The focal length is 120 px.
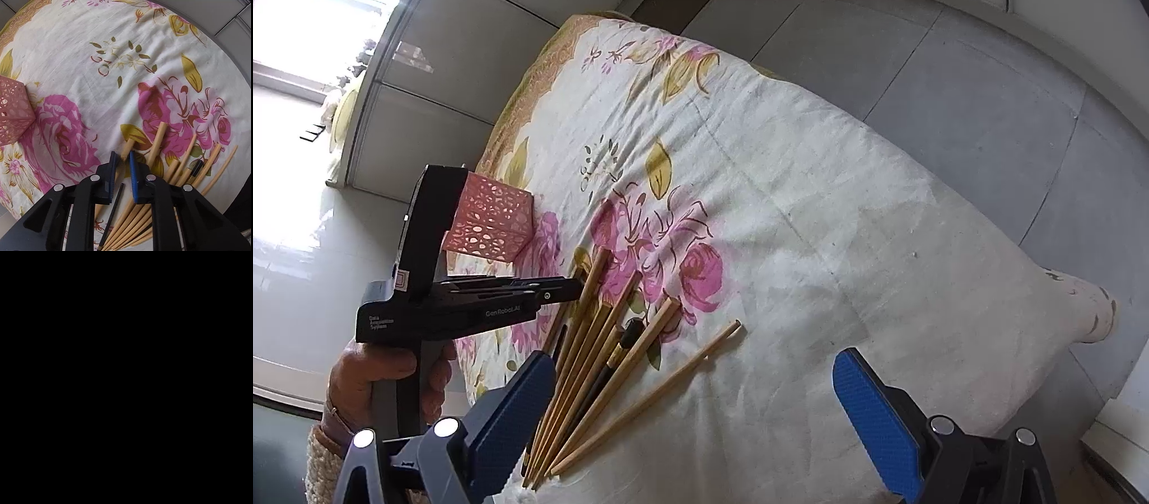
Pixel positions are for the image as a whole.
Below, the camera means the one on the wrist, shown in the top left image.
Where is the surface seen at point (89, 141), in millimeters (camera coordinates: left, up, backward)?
(39, -17, -125)

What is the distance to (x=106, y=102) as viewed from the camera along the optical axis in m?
0.123

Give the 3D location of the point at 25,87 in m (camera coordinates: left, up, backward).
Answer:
(0.147, 0.056, -0.123)

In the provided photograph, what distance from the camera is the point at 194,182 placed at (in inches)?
4.84

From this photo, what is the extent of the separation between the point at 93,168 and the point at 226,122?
18.4 cm

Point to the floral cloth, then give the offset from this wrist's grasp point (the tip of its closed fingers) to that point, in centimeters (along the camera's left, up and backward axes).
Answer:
(104, 77), offset (2.1, 8.8, 0.8)

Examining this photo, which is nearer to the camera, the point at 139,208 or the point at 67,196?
the point at 67,196

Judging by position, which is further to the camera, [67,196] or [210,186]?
[210,186]

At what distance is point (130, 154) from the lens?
4.70 inches

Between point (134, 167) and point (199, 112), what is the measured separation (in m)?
0.098

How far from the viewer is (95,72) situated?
0.399 feet

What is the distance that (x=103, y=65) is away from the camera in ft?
0.397

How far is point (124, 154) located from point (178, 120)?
70mm

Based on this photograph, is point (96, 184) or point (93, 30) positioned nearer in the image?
point (96, 184)

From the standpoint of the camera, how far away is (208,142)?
0.123 metres

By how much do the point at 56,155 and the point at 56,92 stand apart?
0.078 m

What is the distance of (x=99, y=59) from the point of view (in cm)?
12.1

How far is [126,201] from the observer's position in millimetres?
128
